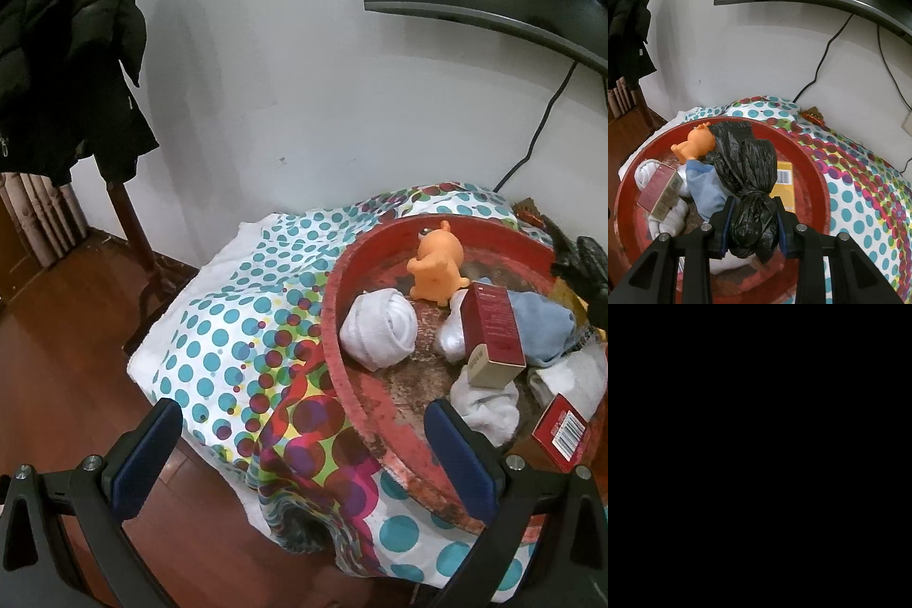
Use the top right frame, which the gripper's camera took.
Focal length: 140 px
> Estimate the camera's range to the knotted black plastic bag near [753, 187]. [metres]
0.108
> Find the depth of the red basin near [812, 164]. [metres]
0.209
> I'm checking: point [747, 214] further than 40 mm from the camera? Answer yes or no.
yes
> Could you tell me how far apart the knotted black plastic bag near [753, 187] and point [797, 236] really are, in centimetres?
5.2
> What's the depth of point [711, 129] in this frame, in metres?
0.135
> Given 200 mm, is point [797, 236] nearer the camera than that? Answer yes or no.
yes
